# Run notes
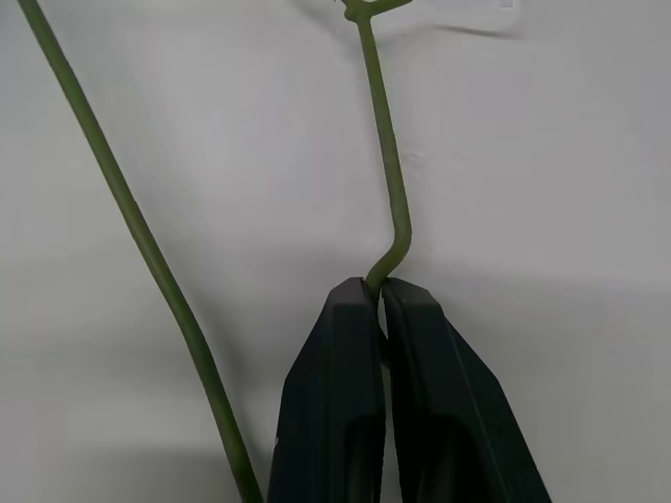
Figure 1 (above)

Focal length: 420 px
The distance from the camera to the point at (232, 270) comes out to 10.3 cm.
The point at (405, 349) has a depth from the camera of 7.0 cm.
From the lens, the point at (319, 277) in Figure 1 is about 10.6 cm away.
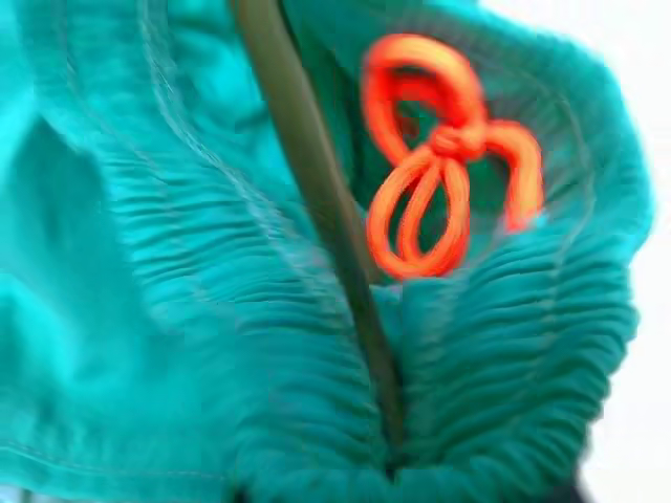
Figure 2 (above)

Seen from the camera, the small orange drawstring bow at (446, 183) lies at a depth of 9.3 cm.
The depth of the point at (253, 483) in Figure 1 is 7.7 cm.
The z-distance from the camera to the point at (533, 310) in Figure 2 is 6.4 cm.
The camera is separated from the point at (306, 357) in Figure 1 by 7.0 cm.
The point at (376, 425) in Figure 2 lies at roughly 6.8 cm from the camera.
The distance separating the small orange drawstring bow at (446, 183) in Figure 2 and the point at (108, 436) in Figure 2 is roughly 9.4 cm.
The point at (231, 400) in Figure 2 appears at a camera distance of 7.9 cm.
